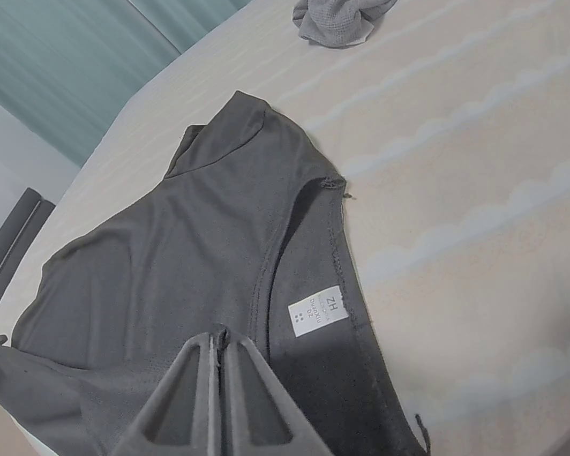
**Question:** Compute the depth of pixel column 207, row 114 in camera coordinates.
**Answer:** Approximately 417 millimeters.

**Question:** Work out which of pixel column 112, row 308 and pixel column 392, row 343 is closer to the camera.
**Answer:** Pixel column 392, row 343.

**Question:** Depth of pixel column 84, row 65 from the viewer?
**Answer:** Approximately 1377 millimeters.

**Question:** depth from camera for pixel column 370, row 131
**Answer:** Approximately 213 millimeters.

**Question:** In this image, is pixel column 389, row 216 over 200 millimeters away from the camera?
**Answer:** No.

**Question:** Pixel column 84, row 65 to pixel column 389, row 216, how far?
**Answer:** Approximately 2167 millimeters.

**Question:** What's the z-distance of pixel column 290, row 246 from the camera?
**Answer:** Approximately 189 millimeters.

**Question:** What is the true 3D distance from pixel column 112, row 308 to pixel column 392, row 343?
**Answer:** Approximately 260 millimeters.

